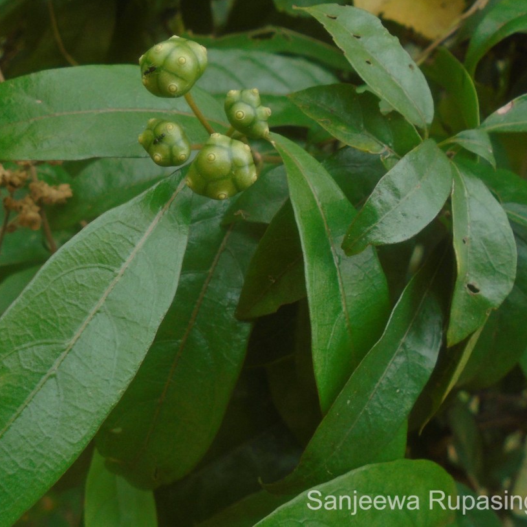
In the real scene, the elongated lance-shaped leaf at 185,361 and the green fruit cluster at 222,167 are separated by 0.038 meters, point to point.
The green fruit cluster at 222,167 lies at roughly 0.115 meters from the camera.
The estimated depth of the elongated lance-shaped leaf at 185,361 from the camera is 0.131 meters.
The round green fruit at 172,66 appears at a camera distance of 0.114 meters.
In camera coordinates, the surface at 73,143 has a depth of 0.128 meters.
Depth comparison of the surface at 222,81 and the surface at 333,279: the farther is the surface at 222,81.
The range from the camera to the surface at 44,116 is 0.131 meters.
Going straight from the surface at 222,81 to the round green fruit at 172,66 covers 0.057 meters.
